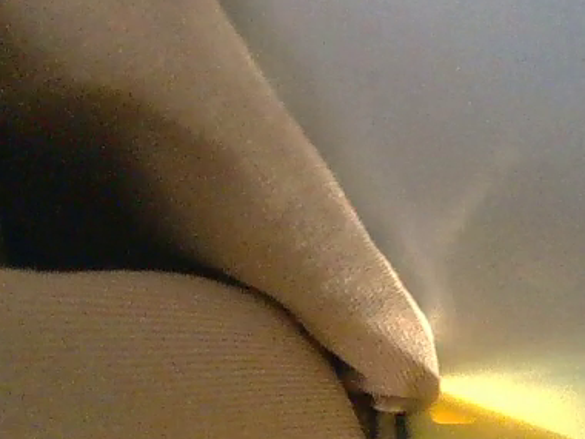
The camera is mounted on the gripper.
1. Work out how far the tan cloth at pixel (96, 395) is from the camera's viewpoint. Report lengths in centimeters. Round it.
6 cm
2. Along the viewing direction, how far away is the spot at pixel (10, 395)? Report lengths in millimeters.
57 mm
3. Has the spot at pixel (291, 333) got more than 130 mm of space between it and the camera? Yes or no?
no
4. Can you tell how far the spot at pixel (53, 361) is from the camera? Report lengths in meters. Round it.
0.06 m
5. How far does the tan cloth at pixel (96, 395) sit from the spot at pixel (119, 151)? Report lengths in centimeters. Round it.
3 cm
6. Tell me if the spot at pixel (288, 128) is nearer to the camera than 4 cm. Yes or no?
no
